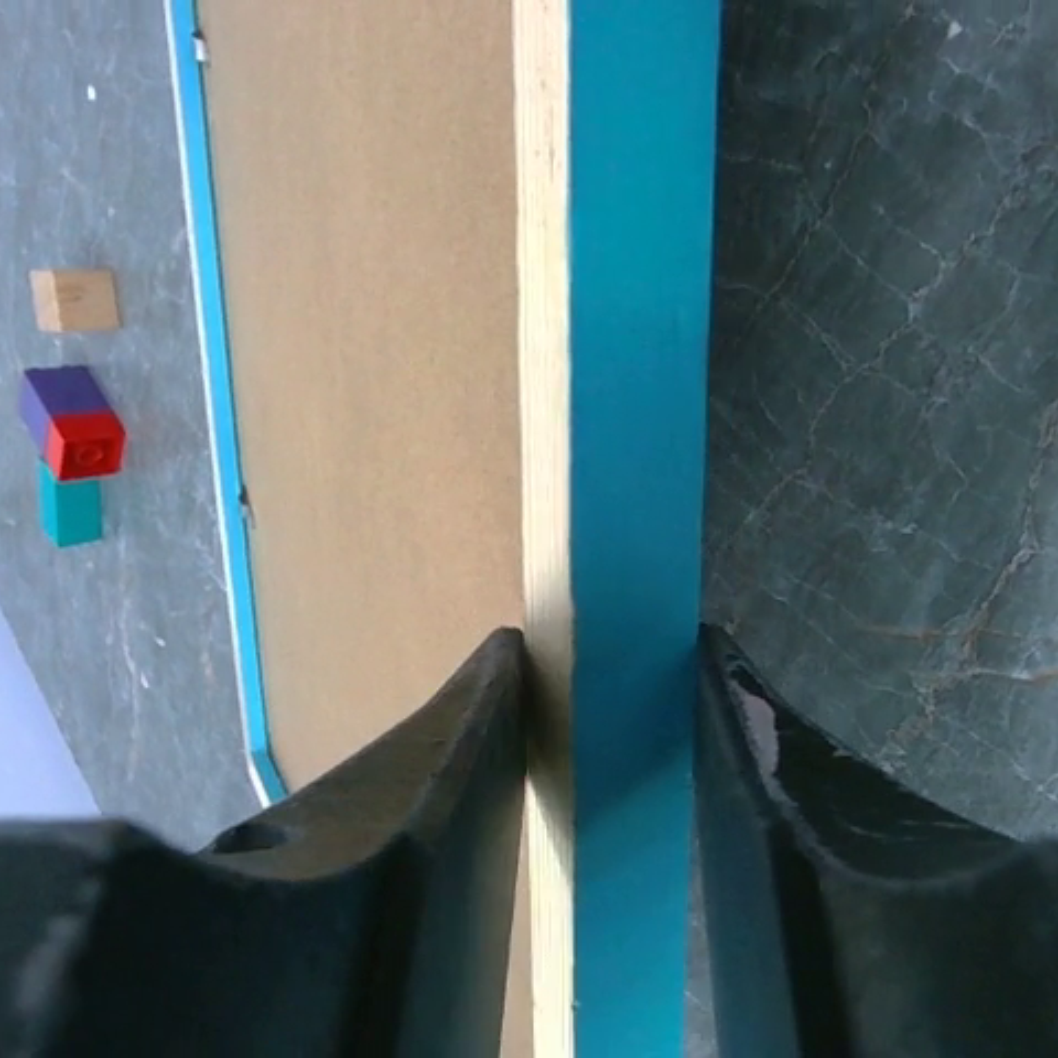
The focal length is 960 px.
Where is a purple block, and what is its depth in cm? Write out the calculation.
Pixel: (62, 391)
Opposite edges: (22, 416), (91, 377)
Size in pixels = sqrt((91 - 22)^2 + (416 - 377)^2) = 79 px
Actual size: about 4.1 cm
Depth = focal length * actual size / size in pixels = 960 * 4.1 / 79 = 49.8 cm
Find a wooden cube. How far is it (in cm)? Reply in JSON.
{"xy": [76, 292], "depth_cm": 46.9}
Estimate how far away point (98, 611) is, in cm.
60.3
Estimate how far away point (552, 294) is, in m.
0.11
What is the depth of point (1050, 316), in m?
0.19
